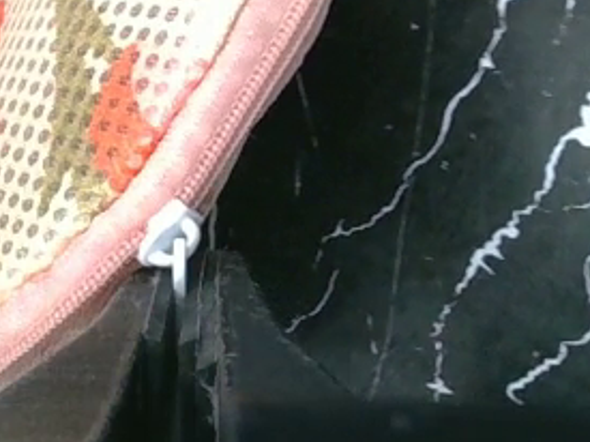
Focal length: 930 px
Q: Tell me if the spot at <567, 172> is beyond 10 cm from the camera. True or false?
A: true
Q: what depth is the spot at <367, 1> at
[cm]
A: 23 cm
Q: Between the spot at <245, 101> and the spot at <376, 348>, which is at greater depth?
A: the spot at <376, 348>
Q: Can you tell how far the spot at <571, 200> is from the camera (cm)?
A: 21 cm
